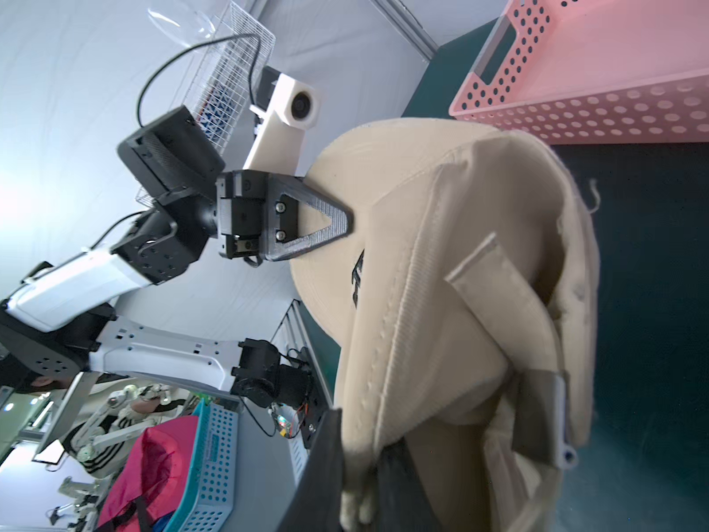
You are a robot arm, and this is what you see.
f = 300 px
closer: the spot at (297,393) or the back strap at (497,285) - The back strap at (497,285).
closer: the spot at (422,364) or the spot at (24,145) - The spot at (422,364).
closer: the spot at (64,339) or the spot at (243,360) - The spot at (64,339).
